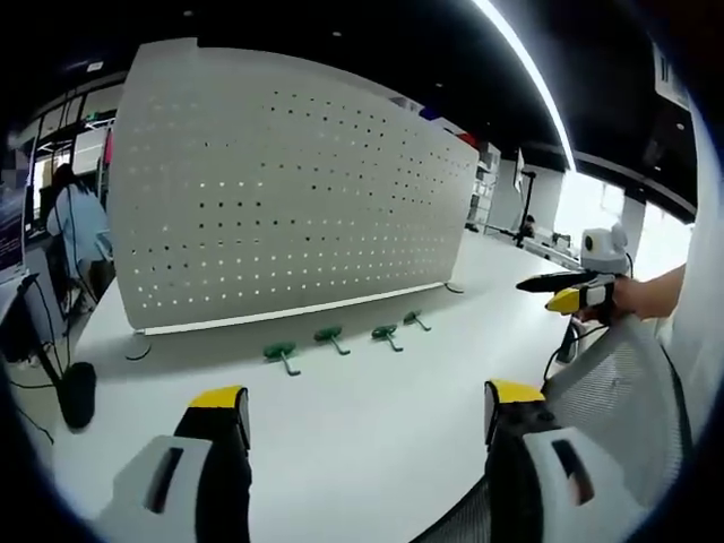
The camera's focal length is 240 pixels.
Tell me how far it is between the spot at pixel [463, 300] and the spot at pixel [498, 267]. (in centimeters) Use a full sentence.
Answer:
Taking depth into account, the spot at pixel [463, 300] and the spot at pixel [498, 267] are 51.3 cm apart.
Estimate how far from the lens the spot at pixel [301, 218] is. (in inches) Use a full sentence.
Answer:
The spot at pixel [301, 218] is at a depth of 13.0 in.
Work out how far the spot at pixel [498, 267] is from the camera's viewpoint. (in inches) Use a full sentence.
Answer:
The spot at pixel [498, 267] has a depth from the camera of 36.4 in.
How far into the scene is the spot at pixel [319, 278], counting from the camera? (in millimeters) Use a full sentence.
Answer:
The spot at pixel [319, 278] appears at a camera distance of 390 mm.
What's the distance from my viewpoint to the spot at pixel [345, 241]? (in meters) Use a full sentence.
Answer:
The z-distance from the camera to the spot at pixel [345, 241] is 0.390 m.
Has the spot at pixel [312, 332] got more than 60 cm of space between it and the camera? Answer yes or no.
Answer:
No
